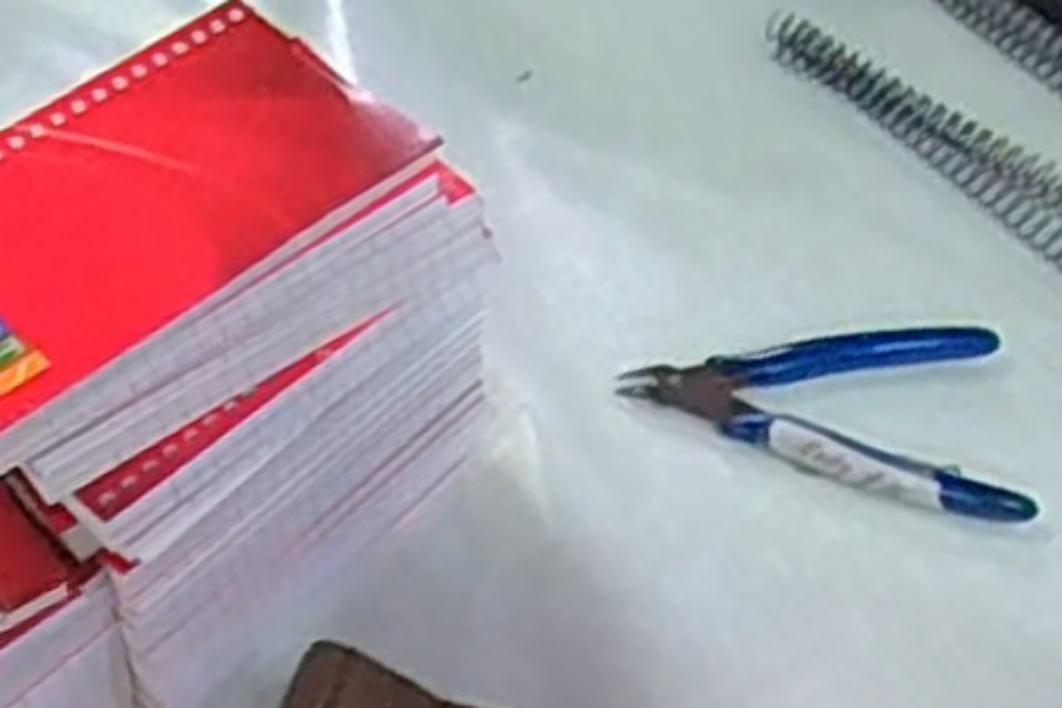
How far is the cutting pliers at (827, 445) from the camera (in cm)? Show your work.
Edges: (618, 377), (1039, 514)
Real size parallel to the image plane: about 13.9 cm
Apparent size = sqrt((1039 - 618)^2 + (514 - 377)^2) = 443 px
Focal length: about 1550 px
Distance from the camera = focal length * real size / apparent size = 1550 * 13.9 / 443 = 48.6 cm
